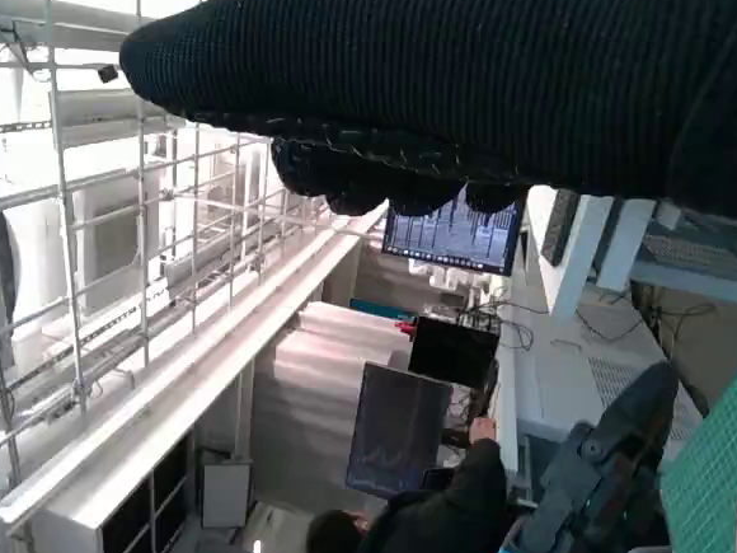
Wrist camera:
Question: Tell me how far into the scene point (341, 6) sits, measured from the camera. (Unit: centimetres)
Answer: about 6.4 centimetres

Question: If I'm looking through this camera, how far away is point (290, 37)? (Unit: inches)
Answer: about 2.6 inches

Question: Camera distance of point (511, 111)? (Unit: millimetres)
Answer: about 61 millimetres

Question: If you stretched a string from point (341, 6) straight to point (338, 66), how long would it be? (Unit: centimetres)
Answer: about 0.7 centimetres

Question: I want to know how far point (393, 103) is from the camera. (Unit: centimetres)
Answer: about 6.5 centimetres

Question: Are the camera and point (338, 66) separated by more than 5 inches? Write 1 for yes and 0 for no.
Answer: 0

